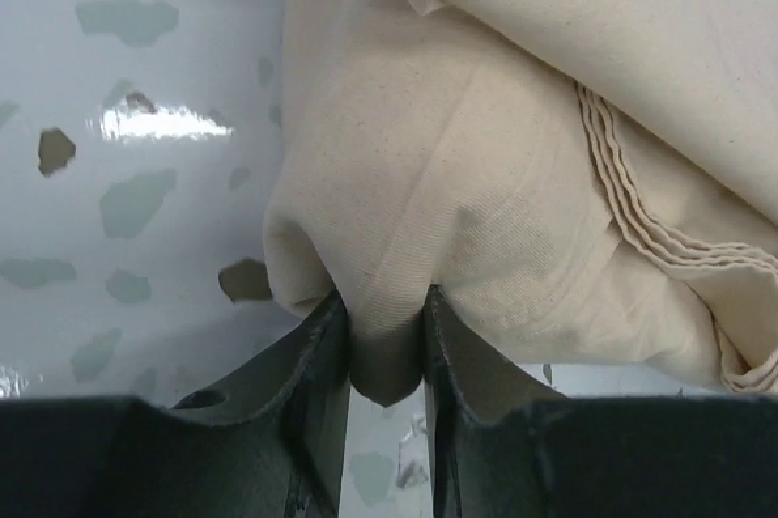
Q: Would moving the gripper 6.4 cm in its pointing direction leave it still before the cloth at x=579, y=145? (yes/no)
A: No.
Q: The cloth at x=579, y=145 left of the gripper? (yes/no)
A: No.
